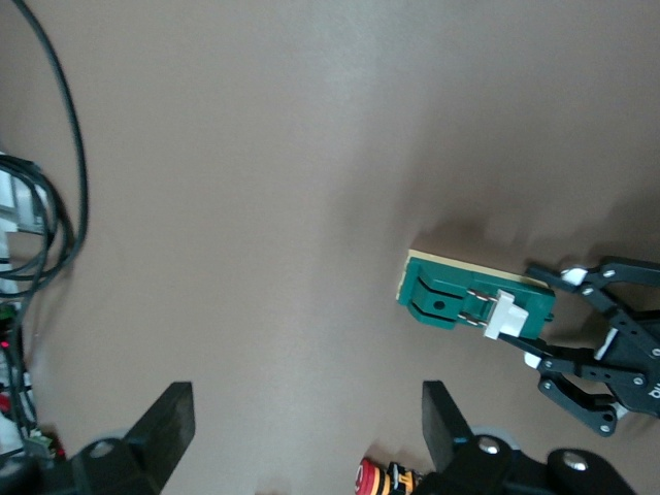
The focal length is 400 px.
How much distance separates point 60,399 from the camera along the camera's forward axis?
0.503m

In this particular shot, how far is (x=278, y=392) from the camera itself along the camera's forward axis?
1.424 ft

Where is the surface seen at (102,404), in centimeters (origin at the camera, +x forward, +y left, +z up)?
(49.3, 28.7, -19.4)

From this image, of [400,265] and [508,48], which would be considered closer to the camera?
[508,48]

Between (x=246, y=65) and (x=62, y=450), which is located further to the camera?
(x=62, y=450)

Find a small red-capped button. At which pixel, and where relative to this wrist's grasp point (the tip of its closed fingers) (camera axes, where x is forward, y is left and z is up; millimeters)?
[387,479], offset (276, -71, -195)

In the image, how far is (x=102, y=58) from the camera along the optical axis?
0.326 meters

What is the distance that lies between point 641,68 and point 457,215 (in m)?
0.154

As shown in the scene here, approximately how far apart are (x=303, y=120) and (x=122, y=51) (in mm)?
159

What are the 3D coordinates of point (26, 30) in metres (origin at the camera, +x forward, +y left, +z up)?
(0.328, 0.253, 0.181)

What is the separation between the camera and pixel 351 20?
0.938 feet

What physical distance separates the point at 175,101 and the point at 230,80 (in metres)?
0.052

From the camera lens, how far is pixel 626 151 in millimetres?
288

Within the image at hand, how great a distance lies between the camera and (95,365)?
46.8 centimetres

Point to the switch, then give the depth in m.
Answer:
[454,300], 0.306 m

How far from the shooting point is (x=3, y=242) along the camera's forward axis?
42.0 centimetres

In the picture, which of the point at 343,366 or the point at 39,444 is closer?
the point at 343,366

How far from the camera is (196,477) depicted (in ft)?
1.695

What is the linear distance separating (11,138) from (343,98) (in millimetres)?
315
